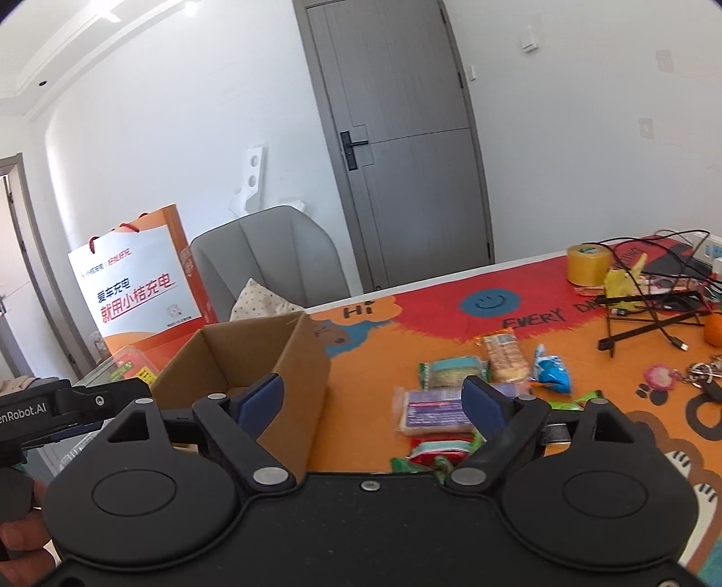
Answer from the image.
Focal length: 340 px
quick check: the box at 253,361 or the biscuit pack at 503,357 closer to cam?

biscuit pack

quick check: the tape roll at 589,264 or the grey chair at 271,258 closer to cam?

tape roll

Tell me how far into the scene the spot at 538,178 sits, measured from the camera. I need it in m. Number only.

1.233

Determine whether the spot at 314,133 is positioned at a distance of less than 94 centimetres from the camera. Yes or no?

no

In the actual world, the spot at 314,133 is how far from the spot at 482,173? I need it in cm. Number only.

101.4

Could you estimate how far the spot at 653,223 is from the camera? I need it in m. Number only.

0.633

